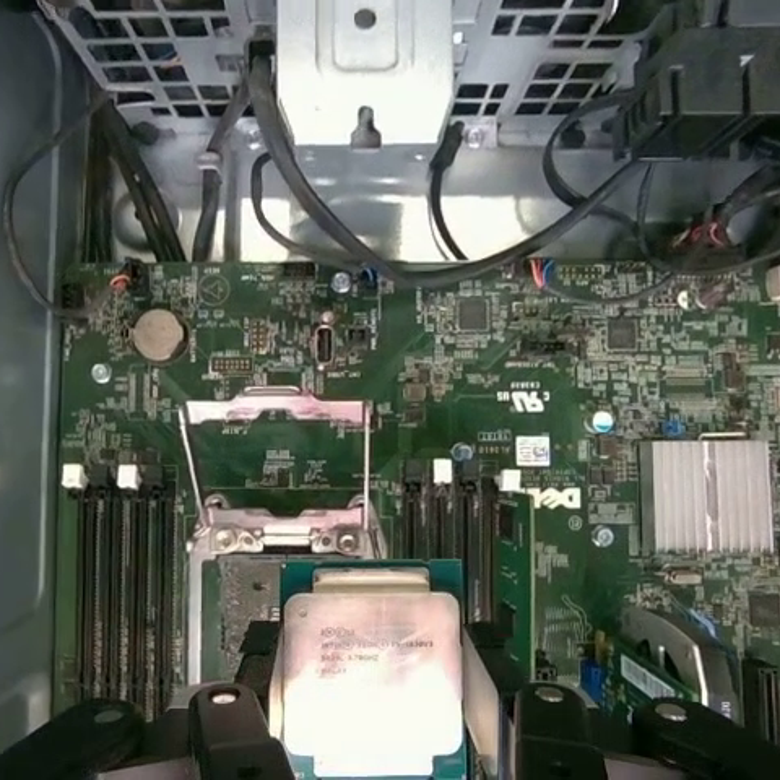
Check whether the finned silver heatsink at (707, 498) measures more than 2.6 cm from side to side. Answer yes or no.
Yes.
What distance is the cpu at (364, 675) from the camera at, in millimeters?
Roughly 154 mm.
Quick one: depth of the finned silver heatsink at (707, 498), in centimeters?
Roughly 23.6 cm.
